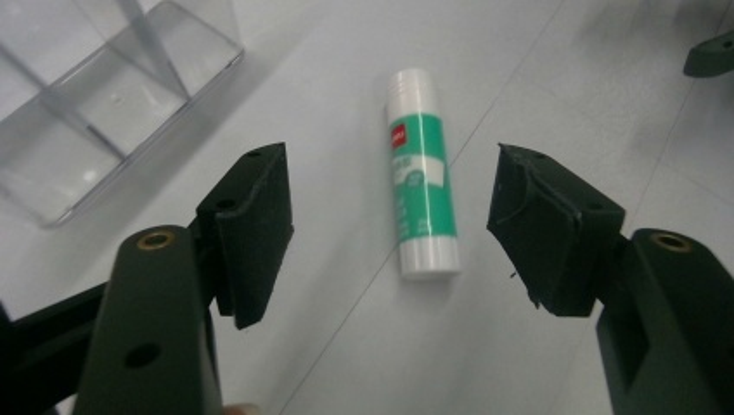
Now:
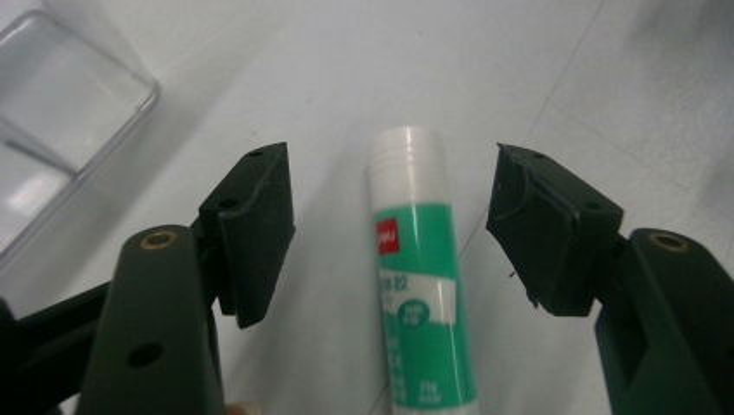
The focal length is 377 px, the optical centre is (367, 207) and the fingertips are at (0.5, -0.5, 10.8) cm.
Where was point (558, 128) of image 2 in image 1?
[522, 89]
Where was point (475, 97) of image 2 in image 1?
[462, 66]
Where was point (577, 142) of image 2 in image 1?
[537, 99]
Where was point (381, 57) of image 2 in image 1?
[396, 37]
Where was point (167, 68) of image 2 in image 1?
[250, 38]
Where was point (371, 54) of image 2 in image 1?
[389, 35]
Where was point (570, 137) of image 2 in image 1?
[531, 95]
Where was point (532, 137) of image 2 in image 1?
[503, 94]
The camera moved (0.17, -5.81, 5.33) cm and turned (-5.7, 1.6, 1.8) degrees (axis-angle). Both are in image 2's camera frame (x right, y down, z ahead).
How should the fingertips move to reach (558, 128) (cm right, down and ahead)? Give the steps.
Same point in image 1: (522, 89)
Lens distortion: small
With the camera's turn undone = (522, 89) rotated by (5.7, -1.6, -1.8) degrees = (511, 43)
Disparity in y = 43 - 128 = -85 px
Pixels from centre = 43 - 207 = -164 px
Depth = (focal length · move down - pixels from centre · move ahead) / disparity = (377 · (-5.81) - (-164) · 5.33) / (-85) = (-2190.37 - (-874.12)) / (-85) = -1316.25 / (-85) = 15.5 cm
Right of the camera = (x - centre x) · depth / focal length = (558 - 367) · 15.5 / 377 = 7.9 cm
Down from the camera = (y - centre y) · depth / focal length = (128 - 207) · 15.5 / 377 = -3.2 cm
Offset = (right, down, depth) - fingertips = (7.9, -3.2, 15.5) - (0.5, -0.5, 10.8) = (7.4, -2.7, 4.7) cm
Would closing now pinch that exact spot? no
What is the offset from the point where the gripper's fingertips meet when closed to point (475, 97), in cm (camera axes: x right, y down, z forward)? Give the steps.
Same point in image 1: (462, 66)
Lens distortion: small
With the camera's turn undone = (462, 66) rotated by (5.7, -1.6, -1.8) degrees = (450, 20)
Disparity in y = 20 - 97 = -77 px
Pixels from centre = 20 - 207 = -187 px
Depth = (focal length · move down - pixels from centre · move ahead) / disparity = (377 · (-5.81) - (-187) · 5.33) / (-77) = (-2190.37 - (-996.71)) / (-77) = -1193.66 / (-77) = 15.5 cm
Right of the camera = (x - centre x) · depth / focal length = (475 - 367) · 15.5 / 377 = 4.4 cm
Down from the camera = (y - centre y) · depth / focal length = (97 - 207) · 15.5 / 377 = -4.5 cm
Offset = (right, down, depth) - fingertips = (4.4, -4.5, 15.5) - (0.5, -0.5, 10.8) = (3.9, -4.0, 4.7) cm
Would closing now pinch that exact spot? no
